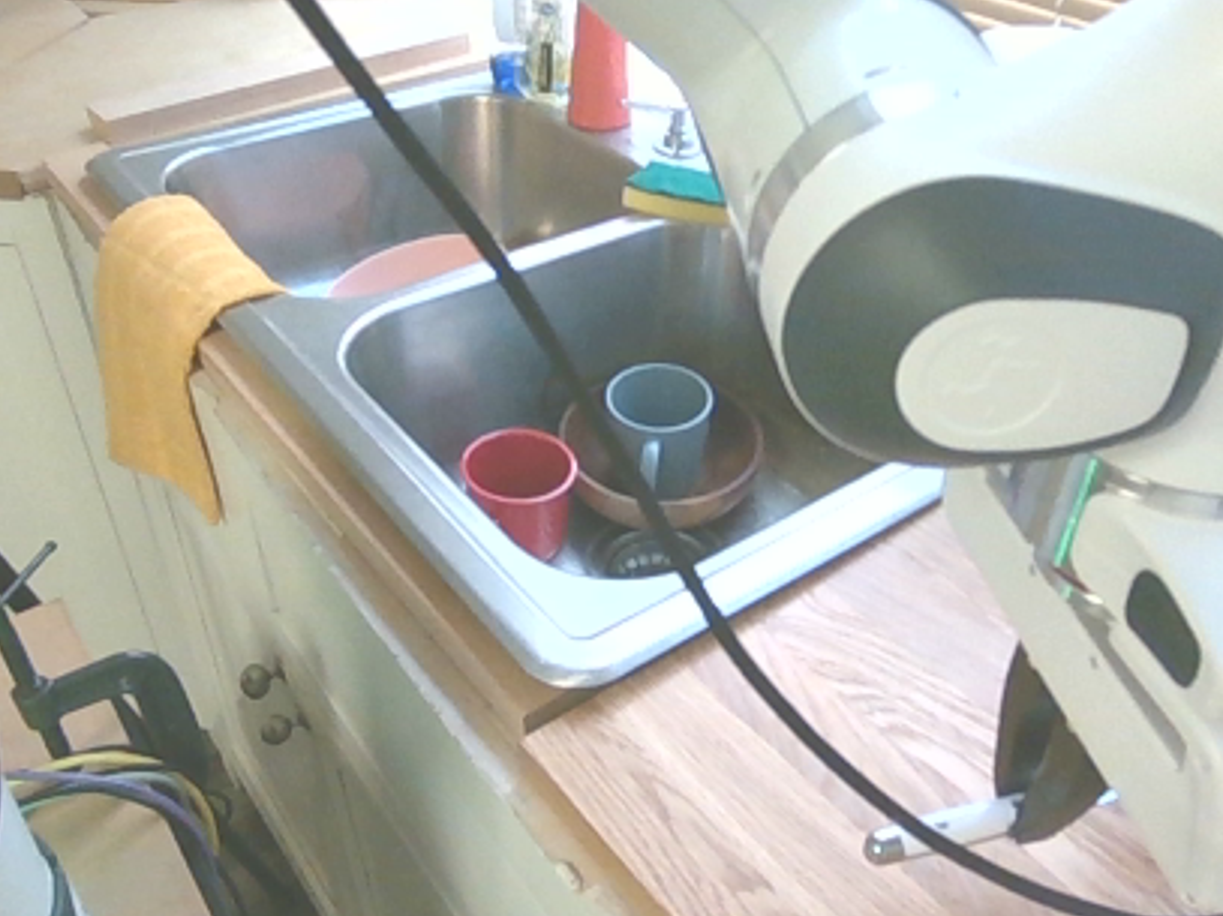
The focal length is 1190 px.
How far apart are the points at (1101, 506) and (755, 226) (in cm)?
13.2
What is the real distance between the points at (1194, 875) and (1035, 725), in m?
0.118
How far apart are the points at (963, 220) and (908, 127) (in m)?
0.037
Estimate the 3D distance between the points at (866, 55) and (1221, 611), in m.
0.186
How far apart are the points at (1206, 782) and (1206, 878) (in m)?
0.037
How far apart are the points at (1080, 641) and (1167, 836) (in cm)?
6.8
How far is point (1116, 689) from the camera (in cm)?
39.1
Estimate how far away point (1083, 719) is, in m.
0.413
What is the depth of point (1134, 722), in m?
0.382
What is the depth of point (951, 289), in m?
0.277
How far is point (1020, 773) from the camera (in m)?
0.492
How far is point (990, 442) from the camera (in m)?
0.303
